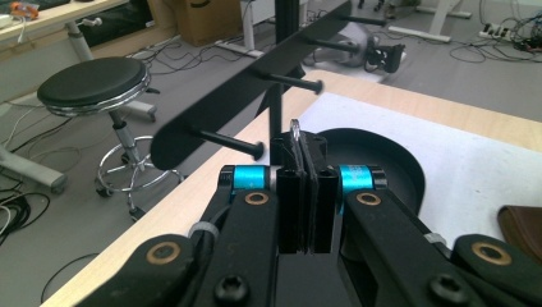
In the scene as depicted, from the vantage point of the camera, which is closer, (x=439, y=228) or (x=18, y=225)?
(x=439, y=228)

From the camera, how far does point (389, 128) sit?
1.403ft

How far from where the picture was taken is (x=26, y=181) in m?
1.241

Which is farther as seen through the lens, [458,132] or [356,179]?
[458,132]

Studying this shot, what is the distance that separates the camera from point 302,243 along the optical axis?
92 mm

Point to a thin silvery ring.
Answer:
(294, 128)

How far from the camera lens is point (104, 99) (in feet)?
2.569

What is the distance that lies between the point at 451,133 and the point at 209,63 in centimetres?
196.5

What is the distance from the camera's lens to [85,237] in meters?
1.025

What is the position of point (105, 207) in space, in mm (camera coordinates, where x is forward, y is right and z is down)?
(1117, -671, 219)

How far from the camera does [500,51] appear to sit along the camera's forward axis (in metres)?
2.155

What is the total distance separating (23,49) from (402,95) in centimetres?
158.5

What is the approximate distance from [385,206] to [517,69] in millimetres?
2594

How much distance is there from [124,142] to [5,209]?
1.941ft

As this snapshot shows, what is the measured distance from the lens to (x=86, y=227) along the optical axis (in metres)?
1.055

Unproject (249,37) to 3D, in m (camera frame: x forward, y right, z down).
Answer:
(2.105, -0.162, -0.881)

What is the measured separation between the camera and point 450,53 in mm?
2175

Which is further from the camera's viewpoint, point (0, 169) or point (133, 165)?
point (0, 169)
